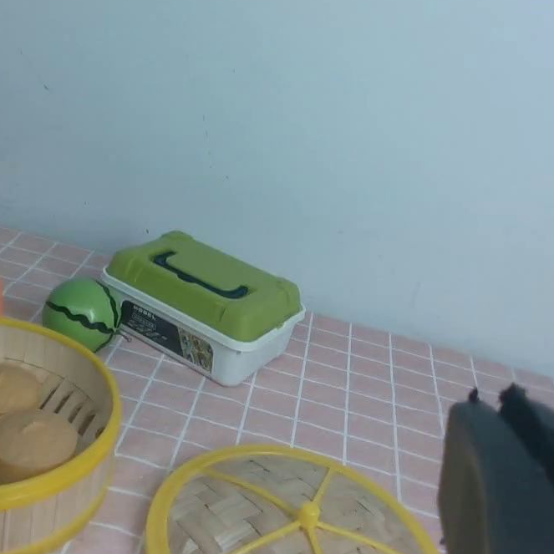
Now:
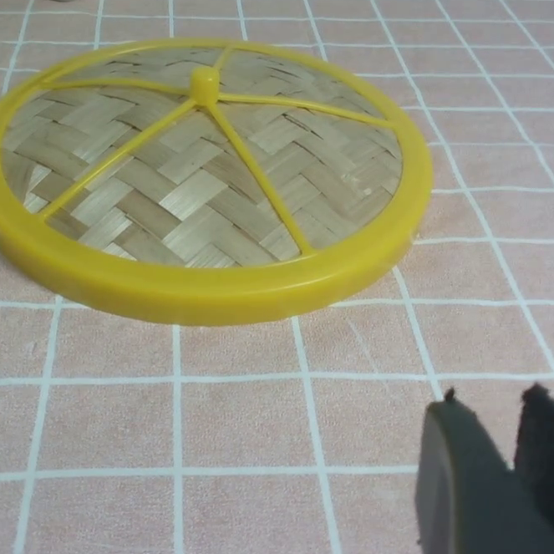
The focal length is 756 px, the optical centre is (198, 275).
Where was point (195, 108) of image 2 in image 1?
[299, 528]
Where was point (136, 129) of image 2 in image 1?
[258, 533]
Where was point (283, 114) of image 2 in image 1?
[357, 548]
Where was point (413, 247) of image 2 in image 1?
out of view
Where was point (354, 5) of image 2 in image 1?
[431, 444]
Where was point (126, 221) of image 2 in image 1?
out of view
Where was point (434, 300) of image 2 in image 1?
out of view
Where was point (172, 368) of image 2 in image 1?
out of view
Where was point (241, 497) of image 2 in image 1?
out of view
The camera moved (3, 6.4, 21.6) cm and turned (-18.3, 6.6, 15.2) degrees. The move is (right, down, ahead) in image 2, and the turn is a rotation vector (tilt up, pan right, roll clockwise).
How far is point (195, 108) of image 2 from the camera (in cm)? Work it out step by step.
In image 1: (299, 528)
Lens distortion: small
Corrected for the turn = (299, 528) rotated by (18.3, -6.6, -15.2) degrees = (237, 257)
Disparity in y = 257 - 108 = 149 px
Pixels from centre = 257 - 275 = -18 px
Depth = (focal length · move down - pixels from centre · move ahead) / disparity = (756 · 6.4 - (-18) · 21.6) / 149 = (4838.4 - (-388.8)) / 149 = 5227.2 / 149 = 35.1 cm
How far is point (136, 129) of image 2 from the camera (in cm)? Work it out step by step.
In image 1: (258, 533)
Lens distortion: small
Corrected for the turn = (258, 533) rotated by (18.3, -6.6, -15.2) degrees = (201, 272)
Disparity in y = 272 - 129 = 143 px
Pixels from centre = 272 - 275 = -3 px
Depth = (focal length · move down - pixels from centre · move ahead) / disparity = (756 · 6.4 - (-3) · 21.6) / 143 = (4838.4 - (-64.8)) / 143 = 4903.2 / 143 = 34.3 cm
